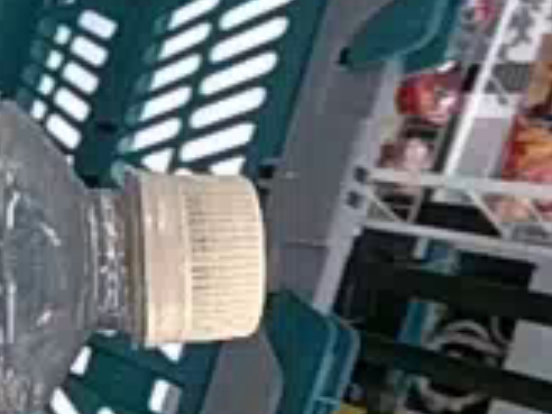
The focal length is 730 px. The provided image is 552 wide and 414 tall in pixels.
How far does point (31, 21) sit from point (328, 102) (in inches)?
8.31

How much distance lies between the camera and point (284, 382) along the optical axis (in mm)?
226

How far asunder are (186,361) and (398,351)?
1407mm

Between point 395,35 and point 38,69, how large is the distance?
0.206 metres

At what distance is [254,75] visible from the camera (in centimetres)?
27.6

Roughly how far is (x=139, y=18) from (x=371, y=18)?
122 millimetres

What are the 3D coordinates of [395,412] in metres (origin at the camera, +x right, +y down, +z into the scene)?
(0.328, 0.583, 2.134)

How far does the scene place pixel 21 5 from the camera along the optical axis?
0.384m

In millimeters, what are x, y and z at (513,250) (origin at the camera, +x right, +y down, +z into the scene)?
(386, 77, 1330)

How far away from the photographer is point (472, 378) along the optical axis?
1.478m

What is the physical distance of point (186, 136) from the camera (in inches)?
11.34

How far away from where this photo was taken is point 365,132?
242mm

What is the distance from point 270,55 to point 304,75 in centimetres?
1.9

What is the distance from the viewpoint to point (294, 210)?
0.244 m

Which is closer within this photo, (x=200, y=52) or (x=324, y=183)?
(x=324, y=183)

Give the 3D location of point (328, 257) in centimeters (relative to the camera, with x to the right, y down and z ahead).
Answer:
(1.5, 1.6, 23.6)

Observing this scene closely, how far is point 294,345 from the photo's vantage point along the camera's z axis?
8.97 inches

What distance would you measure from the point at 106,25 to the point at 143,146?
0.258 feet

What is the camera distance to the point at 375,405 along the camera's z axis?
217.2cm
